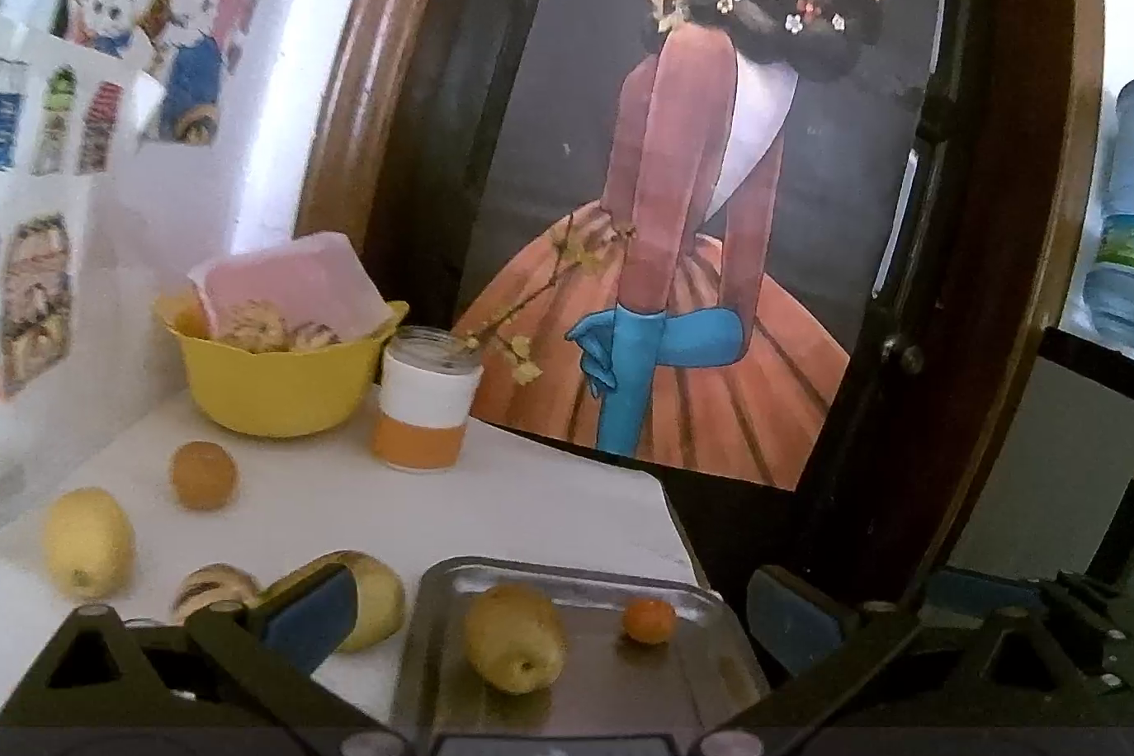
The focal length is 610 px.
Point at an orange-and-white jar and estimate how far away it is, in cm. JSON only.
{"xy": [430, 368], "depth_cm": 46.6}
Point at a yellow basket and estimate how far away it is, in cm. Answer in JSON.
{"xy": [269, 394], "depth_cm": 42.9}
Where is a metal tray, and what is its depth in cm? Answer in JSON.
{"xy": [678, 688], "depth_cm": 32.5}
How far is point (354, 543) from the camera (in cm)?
38.6
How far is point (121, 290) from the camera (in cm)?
36.9
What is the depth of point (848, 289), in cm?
83.2
